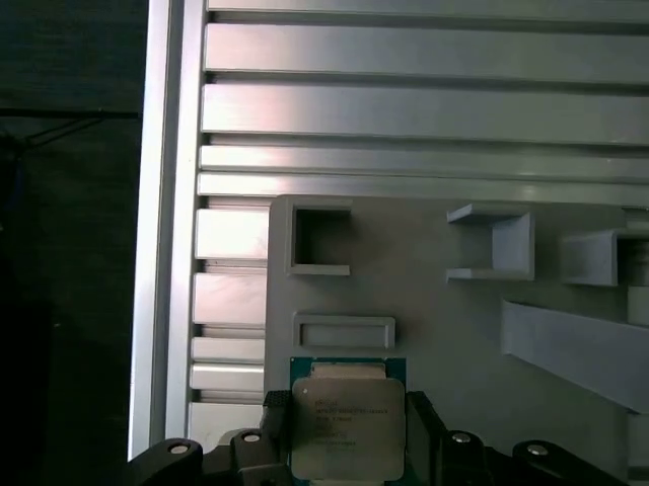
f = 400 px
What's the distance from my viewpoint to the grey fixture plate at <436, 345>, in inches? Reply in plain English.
From the lens, the grey fixture plate at <436, 345> is about 9.4 in away.
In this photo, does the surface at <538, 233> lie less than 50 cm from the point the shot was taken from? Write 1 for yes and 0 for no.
1
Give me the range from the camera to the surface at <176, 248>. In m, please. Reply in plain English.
Along the camera's viewing axis, the surface at <176, 248> is 0.250 m out.
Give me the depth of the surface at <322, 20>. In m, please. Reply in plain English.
Looking through the camera, the surface at <322, 20> is about 0.257 m away.
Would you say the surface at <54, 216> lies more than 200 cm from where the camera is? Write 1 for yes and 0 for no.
0
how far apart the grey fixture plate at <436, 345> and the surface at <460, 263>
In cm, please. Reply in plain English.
The segment joining the grey fixture plate at <436, 345> and the surface at <460, 263> has a length of 5.1 cm.
